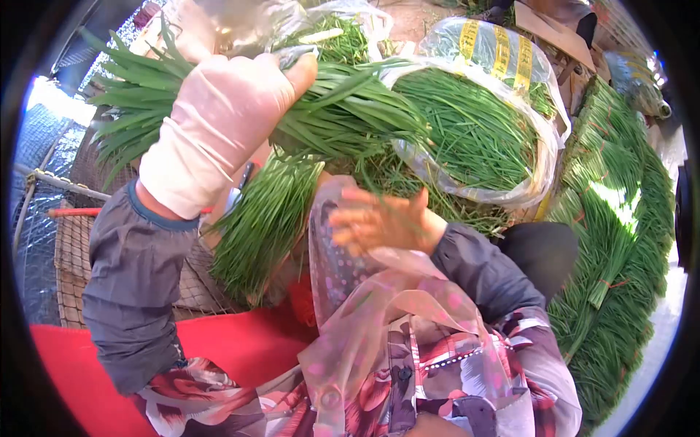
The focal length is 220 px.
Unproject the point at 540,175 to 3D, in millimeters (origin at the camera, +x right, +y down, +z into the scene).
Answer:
(543, -120, 471)

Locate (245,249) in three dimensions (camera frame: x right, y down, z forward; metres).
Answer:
(-0.303, 0.090, 0.580)

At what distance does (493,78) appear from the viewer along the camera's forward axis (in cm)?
52.8

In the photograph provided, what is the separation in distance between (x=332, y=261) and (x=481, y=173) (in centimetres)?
46.8

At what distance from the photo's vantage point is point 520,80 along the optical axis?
20.23 inches

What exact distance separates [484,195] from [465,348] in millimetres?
466

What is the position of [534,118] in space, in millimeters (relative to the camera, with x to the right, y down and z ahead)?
(554, -301, 462)

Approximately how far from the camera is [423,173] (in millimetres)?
585

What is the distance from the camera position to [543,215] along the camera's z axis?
63.5 centimetres

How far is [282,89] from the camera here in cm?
12.4

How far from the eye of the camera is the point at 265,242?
0.58 m

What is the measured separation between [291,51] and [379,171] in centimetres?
54.4

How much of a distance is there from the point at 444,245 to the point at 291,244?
41.3cm

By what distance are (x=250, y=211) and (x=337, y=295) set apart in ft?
1.13

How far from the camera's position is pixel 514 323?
0.672ft

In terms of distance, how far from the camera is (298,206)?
573 mm

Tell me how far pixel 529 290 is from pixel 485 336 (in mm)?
125

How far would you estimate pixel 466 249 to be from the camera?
27.4 centimetres
